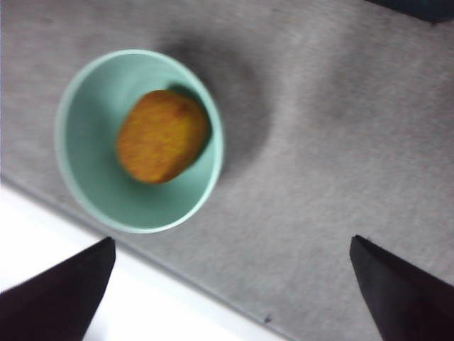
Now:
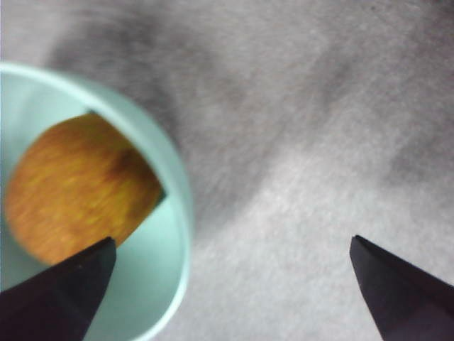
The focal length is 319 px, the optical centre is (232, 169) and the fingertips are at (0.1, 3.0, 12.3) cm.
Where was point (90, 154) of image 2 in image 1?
[167, 102]
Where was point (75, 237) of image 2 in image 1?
[156, 152]
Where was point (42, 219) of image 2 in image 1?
[138, 143]
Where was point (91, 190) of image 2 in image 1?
[166, 122]
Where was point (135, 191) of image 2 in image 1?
[191, 124]
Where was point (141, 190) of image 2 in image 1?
[195, 125]
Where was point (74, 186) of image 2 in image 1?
[157, 120]
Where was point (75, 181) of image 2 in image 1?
[158, 117]
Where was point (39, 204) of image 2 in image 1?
[137, 133]
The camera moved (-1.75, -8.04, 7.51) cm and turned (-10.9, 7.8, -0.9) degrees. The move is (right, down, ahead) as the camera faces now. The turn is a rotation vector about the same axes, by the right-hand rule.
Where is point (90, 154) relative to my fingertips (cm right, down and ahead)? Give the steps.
Same point in image 1: (167, 102)
Lens distortion: small
With the camera's turn undone = (167, 102) rotated by (10.9, -7.8, 0.9) degrees = (116, 29)
Disparity in y = 29 - 154 = -125 px
Pixels from centre = 29 - 169 = -140 px
Depth = (focal length · move down - pixels from centre · move ahead) / disparity = (319 · (-8.04) - (-140) · 7.51) / (-125) = (-2564.76 - (-1051.4)) / (-125) = -1513.36 / (-125) = 12.1 cm
Right of the camera = (x - centre x) · depth / focal length = (90 - 232) · 12.1 / 319 = -5.4 cm
Down from the camera = (y - centre y) · depth / focal length = (154 - 169) · 12.1 / 319 = -0.6 cm
From the fingertips = (right, down, depth) - fingertips = (-5.4, -0.6, 12.1) - (0.1, 3.0, 12.3) = (-5.5, -3.6, -0.2) cm
Between the fingers? no
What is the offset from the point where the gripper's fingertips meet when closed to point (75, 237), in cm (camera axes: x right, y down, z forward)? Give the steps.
Same point in image 1: (156, 152)
Lens distortion: small
With the camera's turn undone = (156, 152) rotated by (10.9, -7.8, 0.9) degrees = (106, 86)
Disparity in y = 86 - 237 = -151 px
Pixels from centre = 86 - 169 = -83 px
Depth = (focal length · move down - pixels from centre · move ahead) / disparity = (319 · (-8.04) - (-83) · 7.51) / (-151) = (-2564.76 - (-623.33)) / (-151) = -1941.43 / (-151) = 12.9 cm
Right of the camera = (x - centre x) · depth / focal length = (75 - 232) · 12.9 / 319 = -6.3 cm
Down from the camera = (y - centre y) · depth / focal length = (237 - 169) · 12.9 / 319 = 2.7 cm
From the fingertips = (right, down, depth) - fingertips = (-6.3, 2.7, 12.9) - (0.1, 3.0, 12.3) = (-6.4, -0.3, 0.6) cm
Between the fingers? no
